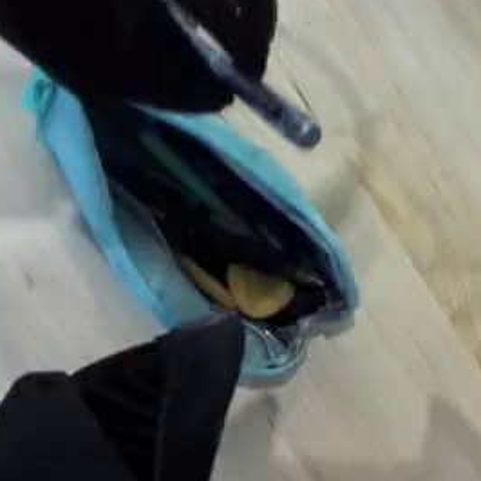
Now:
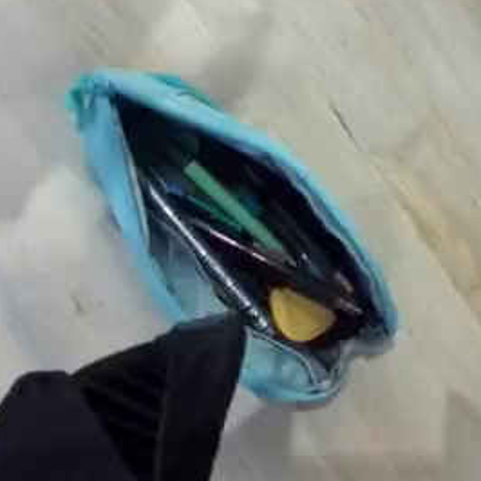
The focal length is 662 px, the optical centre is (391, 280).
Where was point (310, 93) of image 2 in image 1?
[272, 71]
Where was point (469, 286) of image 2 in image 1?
[428, 266]
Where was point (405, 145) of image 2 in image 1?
[368, 126]
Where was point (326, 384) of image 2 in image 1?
[283, 359]
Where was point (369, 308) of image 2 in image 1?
[329, 284]
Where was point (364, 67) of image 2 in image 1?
[327, 47]
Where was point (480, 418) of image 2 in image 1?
[438, 397]
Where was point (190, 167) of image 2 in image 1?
[152, 144]
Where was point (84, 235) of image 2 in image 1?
[37, 209]
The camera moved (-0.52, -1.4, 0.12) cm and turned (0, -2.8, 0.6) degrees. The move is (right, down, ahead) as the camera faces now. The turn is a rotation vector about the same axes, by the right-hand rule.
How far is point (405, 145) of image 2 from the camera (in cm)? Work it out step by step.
In image 1: (368, 126)
Lens distortion: small
Corrected for the turn = (368, 126) rotated by (0, 2.8, -0.6) degrees = (399, 126)
Parallax in y = 126 - 145 = -19 px
Pixels from centre = 126 - 280 = -154 px
Depth = (focal length × move down - pixels from centre × move ahead) / parallax = (662 × (-1.4) - (-154) × 0.12) / (-19) = (-926.8 - (-18.48)) / (-19) = -908.32 / (-19) = 47.8 cm
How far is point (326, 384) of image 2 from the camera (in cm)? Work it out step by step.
In image 1: (283, 359)
Lens distortion: small
Corrected for the turn = (283, 359) rotated by (0, 2.8, -0.6) degrees = (317, 359)
Parallax in y = 359 - 384 = -25 px
Pixels from centre = 359 - 280 = 79 px
Depth = (focal length × move down - pixels from centre × move ahead) / parallax = (662 × (-1.4) - 79 × 0.12) / (-25) = (-926.8 - 9.48) / (-25) = -936.28 / (-25) = 37.5 cm
